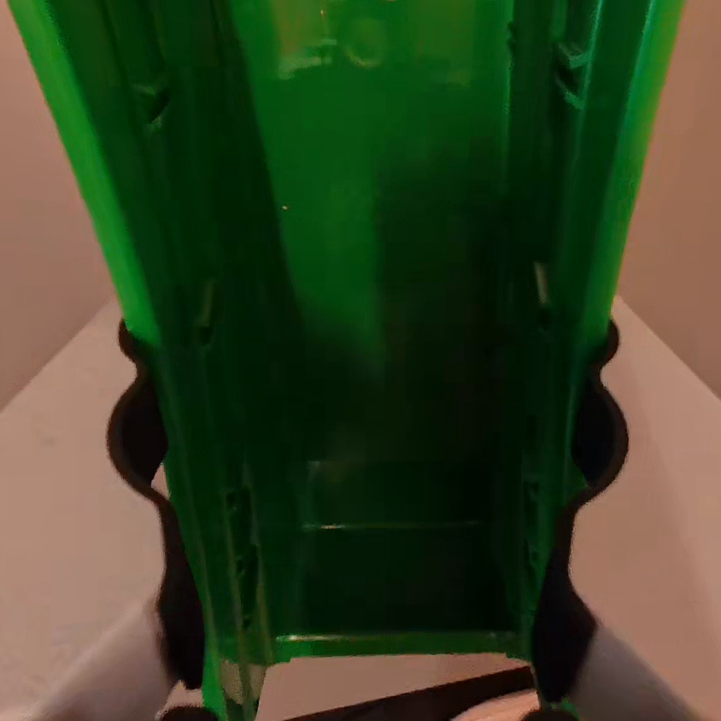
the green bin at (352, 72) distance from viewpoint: 17cm.
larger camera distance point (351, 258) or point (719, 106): Point (719, 106).
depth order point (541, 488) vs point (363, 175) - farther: Point (363, 175).
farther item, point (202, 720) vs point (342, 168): Point (342, 168).
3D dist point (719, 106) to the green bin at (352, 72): 28cm.
